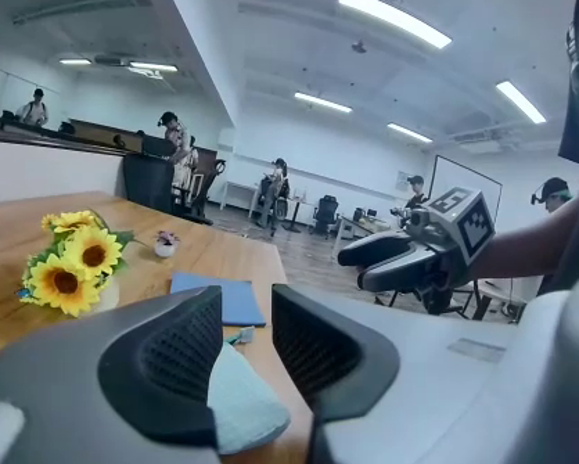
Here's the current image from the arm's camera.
| more distant: pixel [151, 53] or pixel [352, 198] | Pixel [352, 198] |
| farther from viewpoint pixel [139, 78] vs pixel [232, 7] | Pixel [139, 78] |
| pixel [241, 96]–pixel [151, 53] distance | 2.31 m |
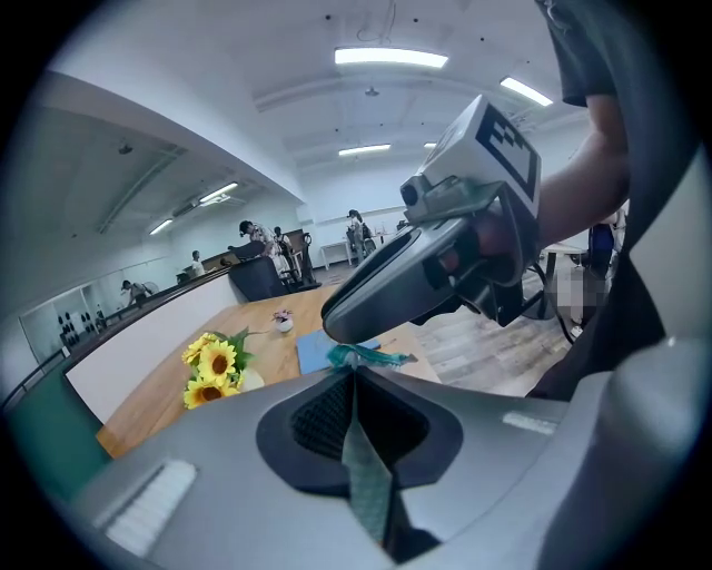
| more distant: pixel [384, 379] or pixel [437, 354] | Pixel [437, 354] |
| farther from viewpoint pixel [216, 337] vs pixel [346, 150] | Pixel [346, 150] |
| pixel [217, 193]–pixel [329, 310] distance | 5.19 m |
